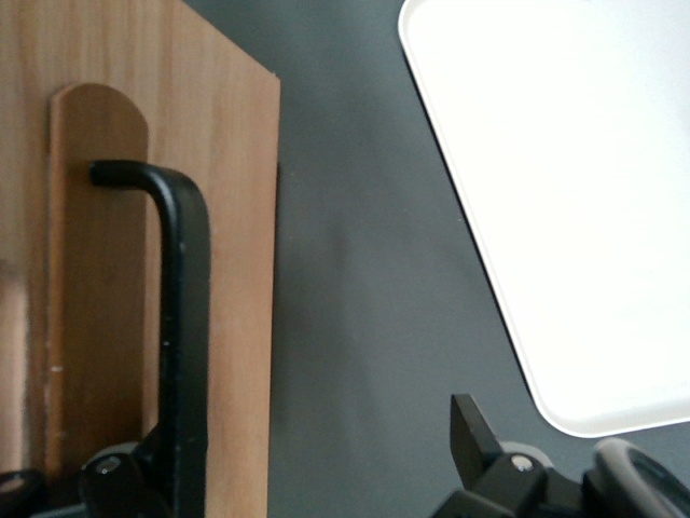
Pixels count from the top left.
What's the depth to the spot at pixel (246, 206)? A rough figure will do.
8 inches.

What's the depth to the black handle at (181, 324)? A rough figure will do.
4 inches.

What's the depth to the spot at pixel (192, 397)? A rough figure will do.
4 inches.

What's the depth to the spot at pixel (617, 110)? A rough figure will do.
12 inches.

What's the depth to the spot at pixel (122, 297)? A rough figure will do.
5 inches.

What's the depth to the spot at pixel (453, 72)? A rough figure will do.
13 inches.

